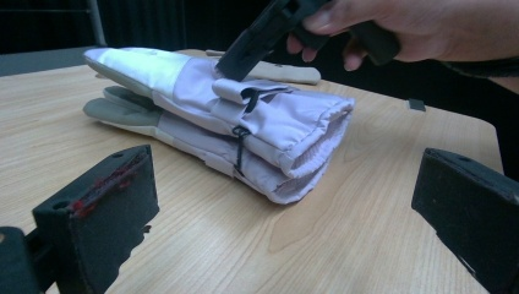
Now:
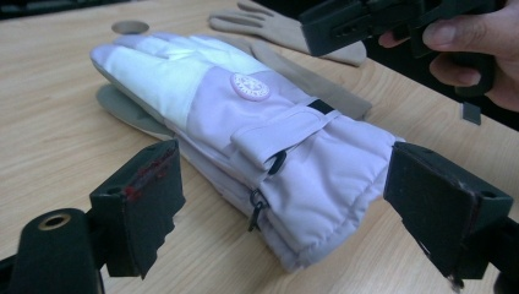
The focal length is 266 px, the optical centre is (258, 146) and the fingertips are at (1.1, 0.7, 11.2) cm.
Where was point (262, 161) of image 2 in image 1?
[238, 93]
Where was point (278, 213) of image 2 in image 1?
[257, 133]
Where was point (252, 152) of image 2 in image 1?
[230, 89]
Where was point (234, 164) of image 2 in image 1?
[215, 114]
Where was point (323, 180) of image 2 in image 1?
[291, 113]
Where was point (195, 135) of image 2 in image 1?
[180, 98]
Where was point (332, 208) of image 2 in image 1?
[302, 124]
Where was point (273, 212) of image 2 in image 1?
[253, 135]
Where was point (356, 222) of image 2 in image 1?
[323, 128]
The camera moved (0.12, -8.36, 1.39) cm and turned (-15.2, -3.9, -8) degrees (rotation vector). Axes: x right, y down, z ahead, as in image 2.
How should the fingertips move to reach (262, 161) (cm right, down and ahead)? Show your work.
Match in image 1: (238, 93)
Lens distortion: small
Without the rotation = (238, 93) rotated by (15.2, 3.9, 8) degrees = (269, 13)
Shift in y = 13 - 161 = -148 px
Pixels from centre = 13 - 146 = -133 px
Depth = (focal length * move down - pixels from centre * move ahead) / shift = (266 * (-8.36) - (-133) * 1.39) / (-148) = (-2223.76 - (-184.87)) / (-148) = -2038.89 / (-148) = 13.8 cm
Right of the camera = (x - centre x) * depth / focal length = (262 - 258) * 13.8 / 266 = 0.2 cm
Down from the camera = (y - centre y) * depth / focal length = (161 - 146) * 13.8 / 266 = 0.8 cm
Offset = (right, down, depth) - fingertips = (0.2, 0.8, 13.8) - (1.1, 0.7, 11.2) = (-0.9, 0.1, 2.6) cm
Would closing now pinch that exact spot? no
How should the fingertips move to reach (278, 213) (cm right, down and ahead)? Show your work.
Match in image 1: (257, 133)
Lens distortion: small
Without the rotation = (257, 133) rotated by (15.2, 3.9, 8) degrees = (283, 61)
Shift in y = 61 - 213 = -152 px
Pixels from centre = 61 - 146 = -85 px
Depth = (focal length * move down - pixels from centre * move ahead) / shift = (266 * (-8.36) - (-85) * 1.39) / (-152) = (-2223.76 - (-118.15)) / (-152) = -2105.61 / (-152) = 13.9 cm
Right of the camera = (x - centre x) * depth / focal length = (278 - 258) * 13.9 / 266 = 1.0 cm
Down from the camera = (y - centre y) * depth / focal length = (213 - 146) * 13.9 / 266 = 3.5 cm
Offset = (right, down, depth) - fingertips = (1.0, 3.5, 13.9) - (1.1, 0.7, 11.2) = (-0.1, 2.8, 2.7) cm
Would closing now pinch that exact spot? no
